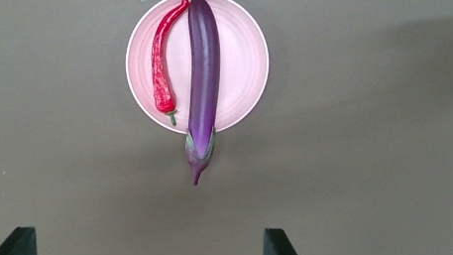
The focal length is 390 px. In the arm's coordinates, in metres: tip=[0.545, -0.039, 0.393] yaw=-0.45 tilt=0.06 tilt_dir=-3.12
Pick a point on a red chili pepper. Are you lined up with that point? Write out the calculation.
Red chili pepper: pixel (165, 96)
Where the gripper would land: (183, 103)
Offset right in the image ~ -0.024 m
Offset up in the image ~ 0.013 m
Image right, in the arm's axes = (cos(yaw), sin(yaw)) = (cos(-0.45), sin(-0.45)) = (0.900, -0.435)
Image up, in the arm's axes = (-sin(yaw), cos(yaw)) = (0.435, 0.900)
Move = offset right * image right + offset up * image up = -0.024 * (0.900, -0.435) + 0.013 * (0.435, 0.900) = (-0.016, 0.022) m
Target = tip + move = (0.545, -0.039) + (-0.016, 0.022) = (0.529, -0.017) m
Length of the move = sqrt((-0.016)**2 + 0.022**2) = 0.027 m
Lined up (within 0.02 m)? 0.027 >= 0.02, so no
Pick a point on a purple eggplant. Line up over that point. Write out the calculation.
Purple eggplant: pixel (202, 23)
Where the gripper would land: (183, 103)
Offset right in the image ~ 0.028 m
Offset up in the image ~ 0.111 m
Image right, in the arm's axes = (cos(yaw), sin(yaw)) = (cos(-0.45), sin(-0.45)) = (0.900, -0.435)
Image up, in the arm's axes = (-sin(yaw), cos(yaw)) = (0.435, 0.900)
Move = offset right * image right + offset up * image up = 0.028 * (0.900, -0.435) + 0.111 * (0.435, 0.900) = (0.073, 0.088) m
Target = tip + move = (0.545, -0.039) + (0.073, 0.088) = (0.618, 0.049) m
Length of the move = sqrt(0.073**2 + 0.088**2) = 0.114 m
Lined up before the move (within 0.02 m)? 0.114 >= 0.02, so no
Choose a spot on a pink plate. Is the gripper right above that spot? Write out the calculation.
Pink plate: pixel (244, 47)
Where the gripper would land: (183, 103)
Offset right in the image ~ 0.087 m
Offset up in the image ~ 0.079 m
Image right, in the arm's axes = (cos(yaw), sin(yaw)) = (cos(-0.45), sin(-0.45)) = (0.900, -0.435)
Image up, in the arm's axes = (-sin(yaw), cos(yaw)) = (0.435, 0.900)
Move = offset right * image right + offset up * image up = 0.087 * (0.900, -0.435) + 0.079 * (0.435, 0.900) = (0.113, 0.033) m
Target = tip + move = (0.545, -0.039) + (0.113, 0.033) = (0.658, -0.006) m
Length of the move = sqrt(0.113**2 + 0.033**2) = 0.118 m
Lined up (within 0.02 m)? 0.118 >= 0.02, so no
